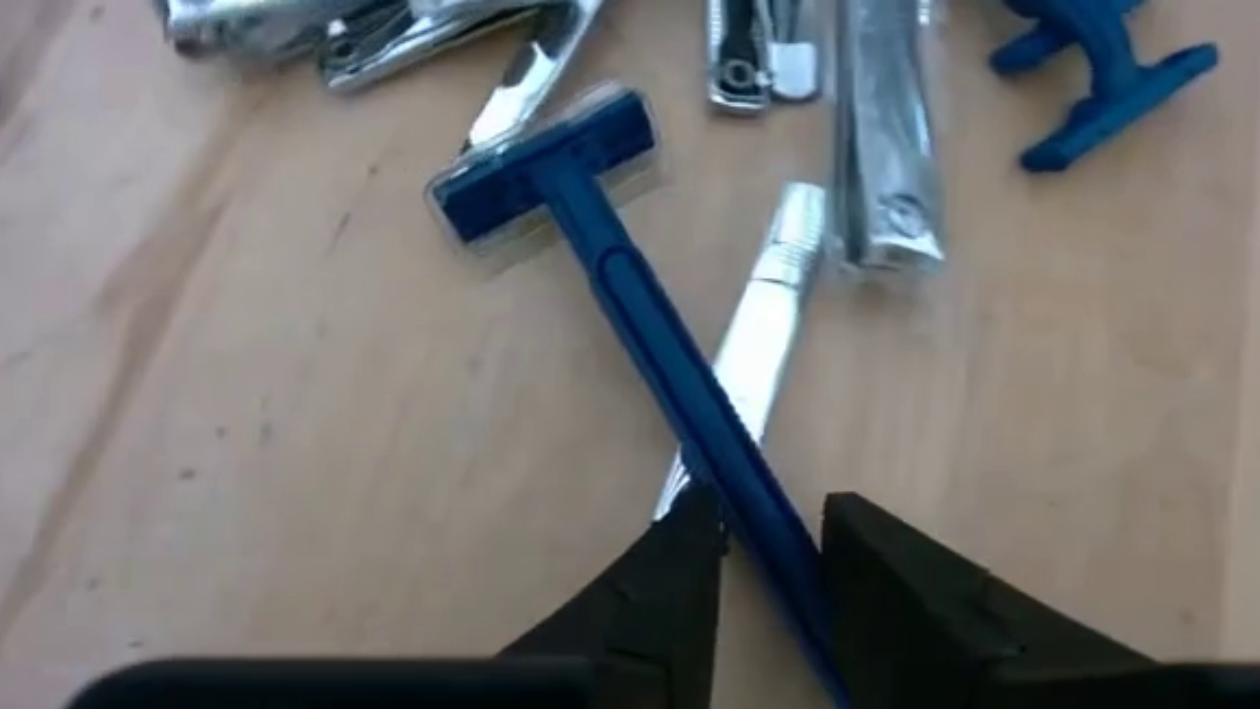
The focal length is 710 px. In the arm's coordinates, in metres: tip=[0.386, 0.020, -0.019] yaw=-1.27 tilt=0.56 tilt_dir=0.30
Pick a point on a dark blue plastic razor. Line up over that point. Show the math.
Dark blue plastic razor: at (612, 270)
Spot straight below the gripper: (765, 514)
Offset right in the image ≈ -0.022 m
Offset up in the image ≈ 0.033 m
Image right, in the arm's axes = (cos(yaw), sin(yaw)) = (cos(-1.27), sin(-1.27)) = (0.296, -0.955)
Image up, in the arm's axes = (-sin(yaw), cos(yaw)) = (0.955, 0.296)
Move = offset right × image right + offset up × image up = -0.022 × (0.296, -0.955) + 0.033 × (0.955, 0.296) = (0.025, 0.031) m
New position = tip + move = (0.386, 0.020) + (0.025, 0.031) = (0.411, 0.051) m
Length of the move = √(0.025² + 0.031²) = 0.040 m
Already lined up (within 0.02 m)? 0.040 ≥ 0.02, so no
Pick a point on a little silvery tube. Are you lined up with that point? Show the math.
Little silvery tube: at (749, 351)
Spot straight below the gripper: (765, 514)
Offset right in the image ≈ -0.003 m
Offset up in the image ≈ 0.022 m
Image right, in the arm's axes = (cos(yaw), sin(yaw)) = (cos(-1.27), sin(-1.27)) = (0.296, -0.955)
Image up, in the arm's axes = (-sin(yaw), cos(yaw)) = (0.955, 0.296)
Move = offset right × image right + offset up × image up = -0.003 × (0.296, -0.955) + 0.022 × (0.955, 0.296) = (0.020, 0.009) m
New position = tip + move = (0.386, 0.020) + (0.020, 0.009) = (0.406, 0.029) m
Length of the move = √(0.020² + 0.009²) = 0.022 m
Lined up (within 0.02 m)? 0.022 ≥ 0.02, so no
